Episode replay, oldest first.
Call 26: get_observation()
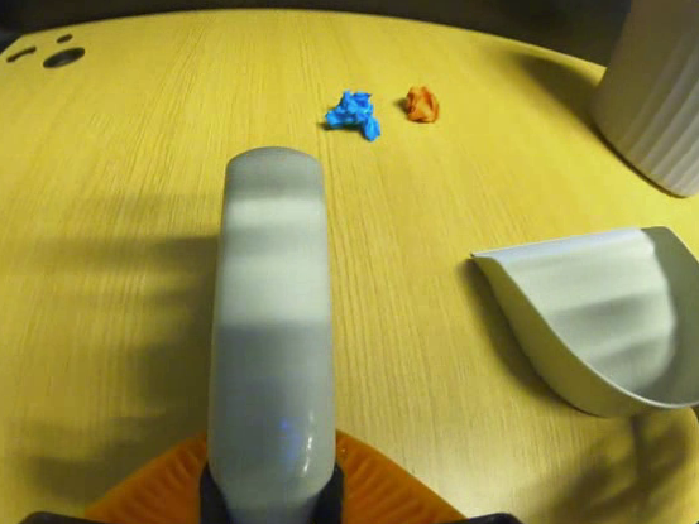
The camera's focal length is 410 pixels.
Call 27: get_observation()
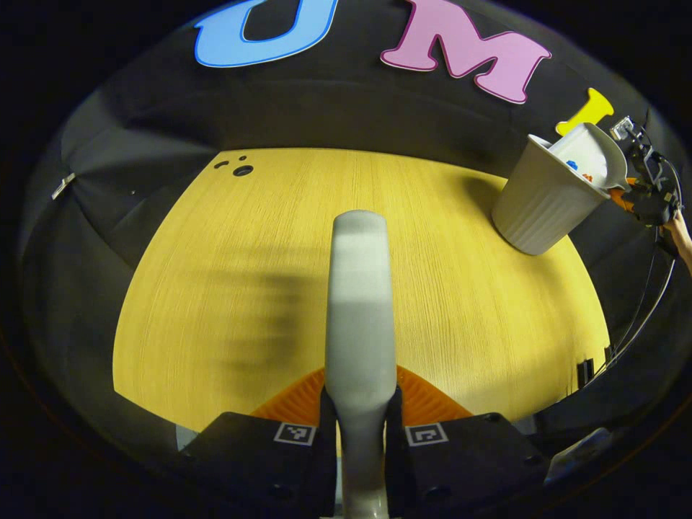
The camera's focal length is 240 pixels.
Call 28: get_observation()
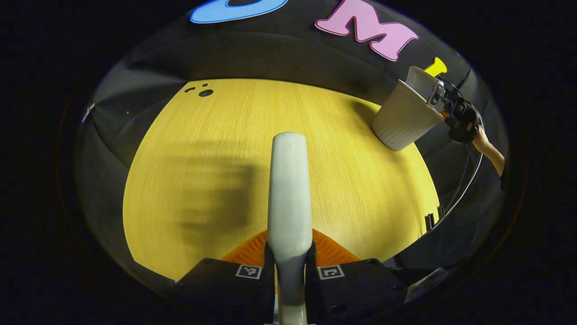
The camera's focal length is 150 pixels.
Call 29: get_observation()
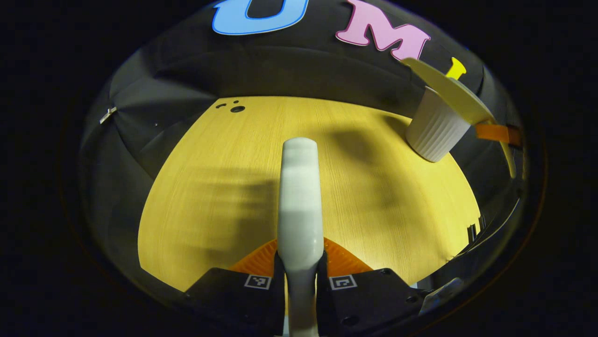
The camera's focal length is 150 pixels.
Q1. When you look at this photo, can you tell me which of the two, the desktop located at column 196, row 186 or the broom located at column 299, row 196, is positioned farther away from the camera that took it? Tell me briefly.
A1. the desktop

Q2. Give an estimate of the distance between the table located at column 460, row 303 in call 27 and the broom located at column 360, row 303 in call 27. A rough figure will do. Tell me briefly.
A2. 29 centimetres or so.

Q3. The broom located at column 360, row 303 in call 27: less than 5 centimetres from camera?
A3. No.

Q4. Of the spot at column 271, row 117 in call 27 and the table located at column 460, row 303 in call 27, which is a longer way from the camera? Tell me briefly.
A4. That's the spot at column 271, row 117 in call 27.

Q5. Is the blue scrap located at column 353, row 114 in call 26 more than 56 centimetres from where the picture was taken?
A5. No.

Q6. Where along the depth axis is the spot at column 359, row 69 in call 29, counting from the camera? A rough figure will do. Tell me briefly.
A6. It's 40 centimetres away.

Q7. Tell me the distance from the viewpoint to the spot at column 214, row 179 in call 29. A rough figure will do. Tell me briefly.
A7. Depth: 28 centimetres.

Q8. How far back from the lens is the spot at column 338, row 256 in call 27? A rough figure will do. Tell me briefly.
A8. Estimated at 14 centimetres.

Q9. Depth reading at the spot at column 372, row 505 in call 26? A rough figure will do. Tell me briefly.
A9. Estimated at 9 centimetres.

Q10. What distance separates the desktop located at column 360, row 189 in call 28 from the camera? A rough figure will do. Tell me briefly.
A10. Maybe 32 centimetres.

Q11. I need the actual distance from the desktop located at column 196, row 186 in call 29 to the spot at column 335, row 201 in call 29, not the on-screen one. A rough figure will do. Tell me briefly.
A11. I'd say 28 centimetres.

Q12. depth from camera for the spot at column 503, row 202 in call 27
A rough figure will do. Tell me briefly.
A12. Maybe 42 centimetres.

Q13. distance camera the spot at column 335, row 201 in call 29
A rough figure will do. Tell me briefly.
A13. It's 27 centimetres away.

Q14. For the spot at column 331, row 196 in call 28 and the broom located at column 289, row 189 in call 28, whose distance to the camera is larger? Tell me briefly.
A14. The spot at column 331, row 196 in call 28 is deeper.

